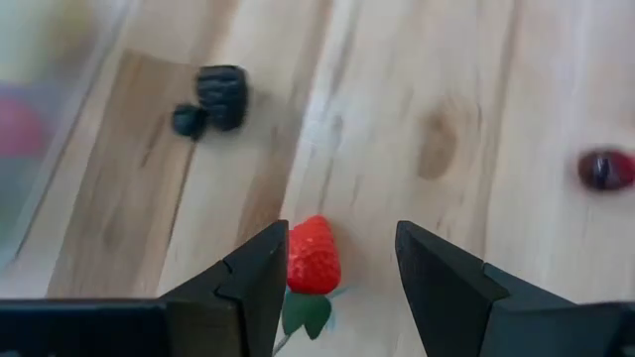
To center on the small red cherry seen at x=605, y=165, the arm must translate right.
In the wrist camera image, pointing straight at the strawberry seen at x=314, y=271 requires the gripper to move down.
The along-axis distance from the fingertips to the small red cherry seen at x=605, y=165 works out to 5 centimetres.
